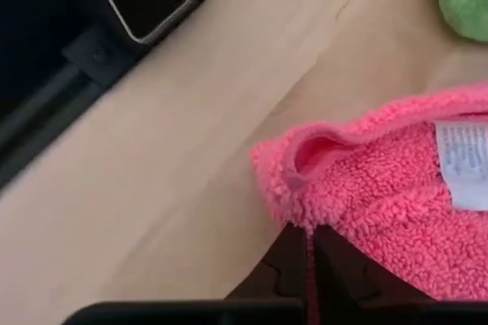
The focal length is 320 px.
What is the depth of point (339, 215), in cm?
11.1
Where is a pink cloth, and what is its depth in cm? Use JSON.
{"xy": [349, 176], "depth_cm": 11.7}
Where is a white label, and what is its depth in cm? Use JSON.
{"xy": [477, 186], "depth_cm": 12.1}
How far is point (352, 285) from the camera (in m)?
0.06
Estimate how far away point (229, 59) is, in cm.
13.8
